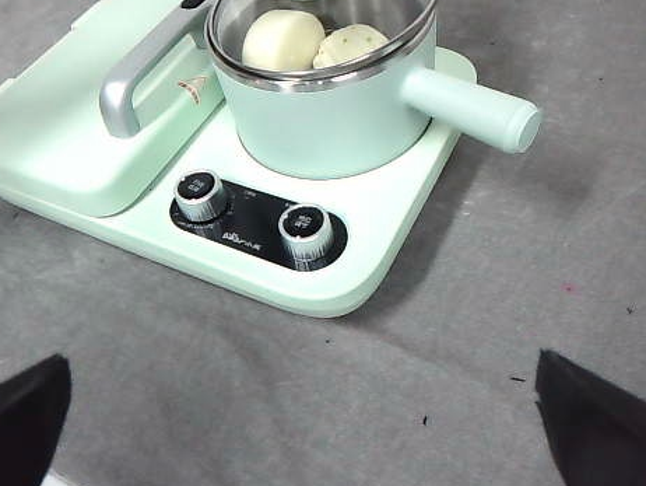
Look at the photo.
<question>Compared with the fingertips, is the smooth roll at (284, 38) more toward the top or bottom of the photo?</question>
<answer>top</answer>
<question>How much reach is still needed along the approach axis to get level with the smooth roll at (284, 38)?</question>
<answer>roughly 34.5cm</answer>
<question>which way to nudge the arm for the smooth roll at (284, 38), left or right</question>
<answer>left</answer>
